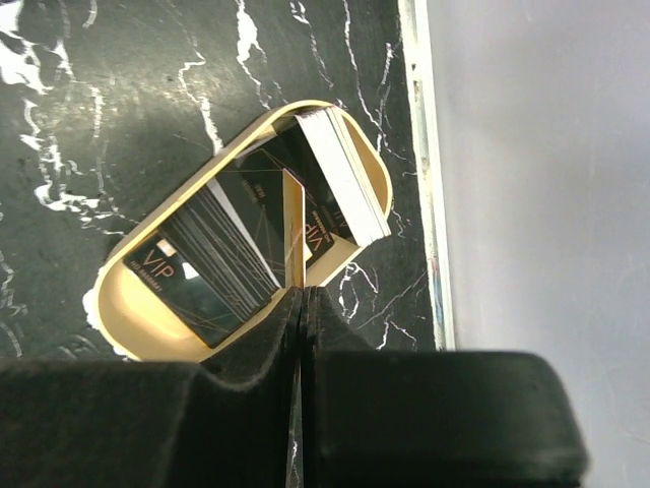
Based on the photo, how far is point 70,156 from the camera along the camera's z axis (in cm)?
22.6

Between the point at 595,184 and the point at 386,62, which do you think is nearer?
the point at 595,184

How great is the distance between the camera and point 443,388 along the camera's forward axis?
1.54 inches

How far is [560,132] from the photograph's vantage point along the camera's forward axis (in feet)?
0.799

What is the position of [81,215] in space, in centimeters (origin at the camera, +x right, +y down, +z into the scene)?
(-14.5, -2.0, 23.6)

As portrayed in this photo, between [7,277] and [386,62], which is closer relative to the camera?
[7,277]

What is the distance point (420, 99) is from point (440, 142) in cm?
5.5

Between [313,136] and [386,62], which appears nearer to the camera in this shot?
[313,136]

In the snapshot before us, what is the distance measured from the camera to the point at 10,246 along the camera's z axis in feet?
0.743

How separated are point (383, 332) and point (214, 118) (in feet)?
0.718

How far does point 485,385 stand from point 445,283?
333 mm

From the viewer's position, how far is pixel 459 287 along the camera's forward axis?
367mm

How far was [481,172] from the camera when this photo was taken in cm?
31.4

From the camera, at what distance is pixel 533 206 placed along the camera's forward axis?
27.8 centimetres

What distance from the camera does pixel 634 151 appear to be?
209 millimetres

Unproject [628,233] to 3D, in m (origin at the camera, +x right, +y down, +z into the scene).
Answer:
(0.171, -0.008, 0.224)

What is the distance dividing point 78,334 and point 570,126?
0.330 m

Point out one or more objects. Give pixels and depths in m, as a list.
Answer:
- tray [117,305]: 0.238 m
